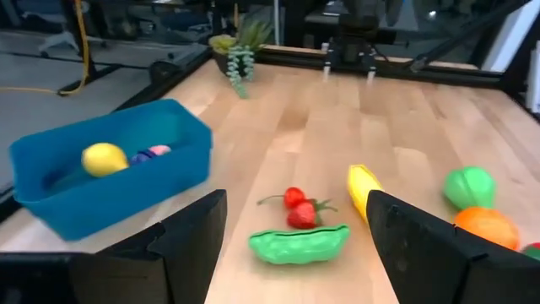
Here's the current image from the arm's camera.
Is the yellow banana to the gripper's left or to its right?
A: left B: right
B

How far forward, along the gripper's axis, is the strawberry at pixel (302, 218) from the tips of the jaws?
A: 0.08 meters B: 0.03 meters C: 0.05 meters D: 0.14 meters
D

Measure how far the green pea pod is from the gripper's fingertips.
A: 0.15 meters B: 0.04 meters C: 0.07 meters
A

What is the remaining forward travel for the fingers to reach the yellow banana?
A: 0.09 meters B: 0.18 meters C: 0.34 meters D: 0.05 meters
B

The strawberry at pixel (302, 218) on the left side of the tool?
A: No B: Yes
A

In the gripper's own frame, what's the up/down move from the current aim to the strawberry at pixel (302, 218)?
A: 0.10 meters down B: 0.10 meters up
A

